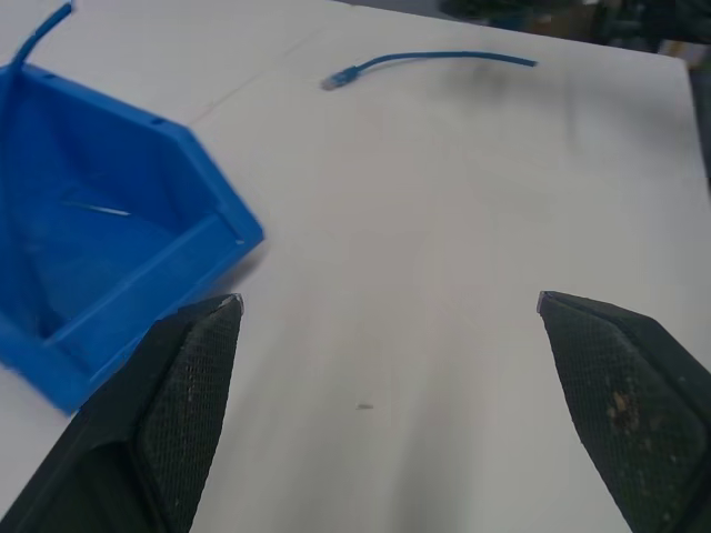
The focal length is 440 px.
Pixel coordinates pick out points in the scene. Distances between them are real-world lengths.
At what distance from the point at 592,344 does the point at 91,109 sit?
26.0 cm

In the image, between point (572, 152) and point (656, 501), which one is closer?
point (656, 501)

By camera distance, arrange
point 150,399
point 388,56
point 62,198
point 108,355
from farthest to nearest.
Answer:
point 388,56
point 62,198
point 108,355
point 150,399

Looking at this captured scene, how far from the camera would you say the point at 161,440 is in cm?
6.2

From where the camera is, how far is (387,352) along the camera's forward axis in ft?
0.726

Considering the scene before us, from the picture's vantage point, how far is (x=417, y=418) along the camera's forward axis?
0.652 feet

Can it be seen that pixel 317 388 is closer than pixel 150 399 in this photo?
No

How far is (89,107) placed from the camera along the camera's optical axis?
0.763 ft

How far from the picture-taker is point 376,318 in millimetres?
234

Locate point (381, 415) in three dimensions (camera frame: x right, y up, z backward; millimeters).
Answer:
(12, -67, -199)

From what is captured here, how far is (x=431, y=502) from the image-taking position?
0.567 feet

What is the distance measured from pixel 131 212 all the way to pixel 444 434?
22.7 centimetres

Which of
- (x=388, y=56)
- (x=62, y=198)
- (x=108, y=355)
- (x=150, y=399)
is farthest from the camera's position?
(x=388, y=56)

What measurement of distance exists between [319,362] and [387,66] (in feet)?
1.170

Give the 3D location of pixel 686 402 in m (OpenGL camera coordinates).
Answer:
(0.045, -0.018, -0.059)

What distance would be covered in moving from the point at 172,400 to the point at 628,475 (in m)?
0.073

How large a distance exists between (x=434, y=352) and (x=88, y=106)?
226mm

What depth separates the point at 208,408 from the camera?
0.079 metres

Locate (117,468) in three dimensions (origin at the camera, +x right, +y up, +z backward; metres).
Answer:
(-0.031, -0.026, -0.056)

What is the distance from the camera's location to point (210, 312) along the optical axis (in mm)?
85

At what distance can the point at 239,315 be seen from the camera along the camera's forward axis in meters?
0.102

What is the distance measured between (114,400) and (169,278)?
0.480 feet

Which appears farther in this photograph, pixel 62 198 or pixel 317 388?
pixel 62 198
